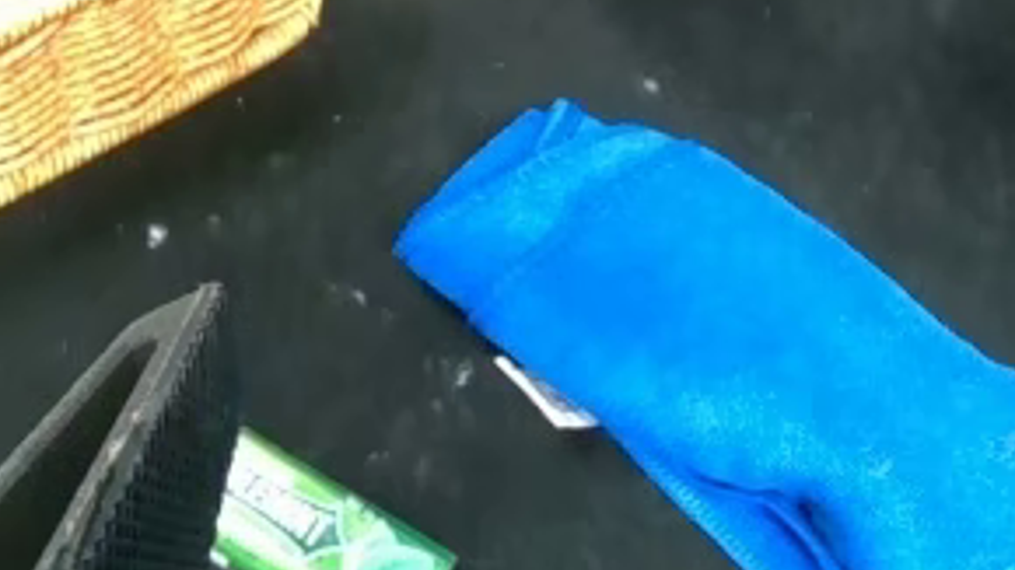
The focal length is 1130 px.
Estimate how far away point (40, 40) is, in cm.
26.4
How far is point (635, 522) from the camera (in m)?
0.305
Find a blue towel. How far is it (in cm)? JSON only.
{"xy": [904, 487], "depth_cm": 26.6}
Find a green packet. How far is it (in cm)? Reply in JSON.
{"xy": [313, 543], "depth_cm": 26.7}
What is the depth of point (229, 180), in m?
0.321
